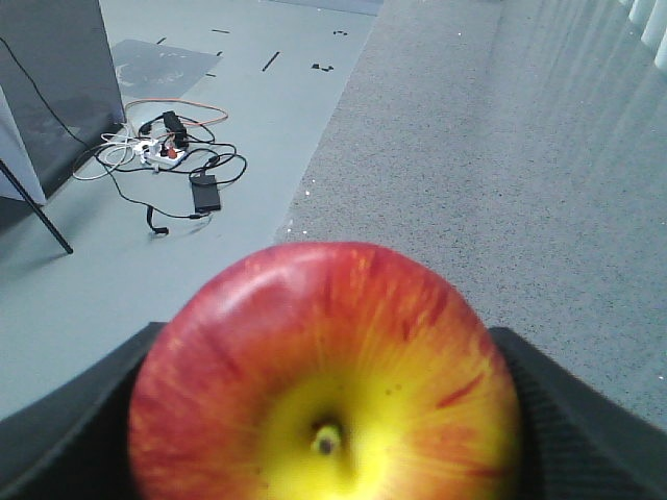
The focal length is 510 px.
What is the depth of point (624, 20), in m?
1.391
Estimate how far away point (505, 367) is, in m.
0.096
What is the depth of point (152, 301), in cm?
167.1
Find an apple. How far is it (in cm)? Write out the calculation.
Pixel: (329, 372)
Endpoints: (140, 371), (508, 371)
Size in pixels = 508 - 140 = 368 px
Physical size ≈ 6.6 cm
Distance = focal length * physical size / size in pixels = 510 * 6.6 / 368 = 9.1 cm
